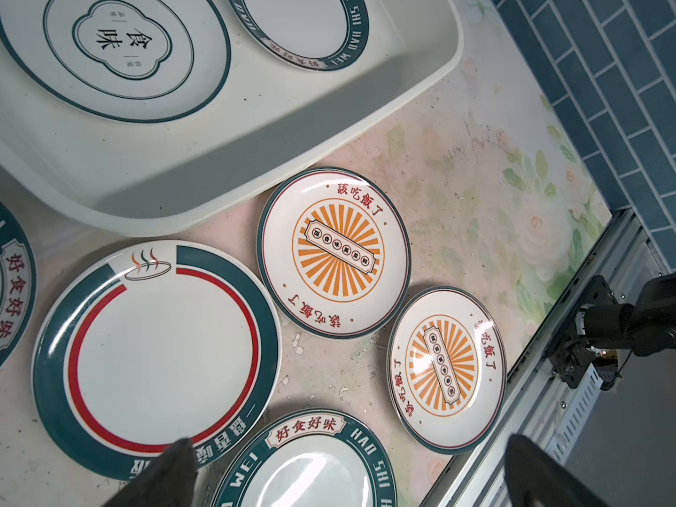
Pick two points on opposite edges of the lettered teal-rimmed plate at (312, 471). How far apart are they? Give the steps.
Physical size ≈ 15.7 cm
Edge pixels: (230, 466), (390, 466)
Size in pixels = 390 − 230 = 160 px
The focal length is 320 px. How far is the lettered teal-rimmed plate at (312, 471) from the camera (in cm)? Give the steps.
Depth = focal length × physical size / size in pixels = 320 × 15.7 / 160 = 31.4 cm
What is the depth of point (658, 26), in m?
0.51
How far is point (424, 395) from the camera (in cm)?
37.4
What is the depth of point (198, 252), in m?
0.29
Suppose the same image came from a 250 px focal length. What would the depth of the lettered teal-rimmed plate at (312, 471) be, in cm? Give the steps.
Depth = focal length × physical size / size in pixels = 250 × 15.7 / 160 = 24.5 cm
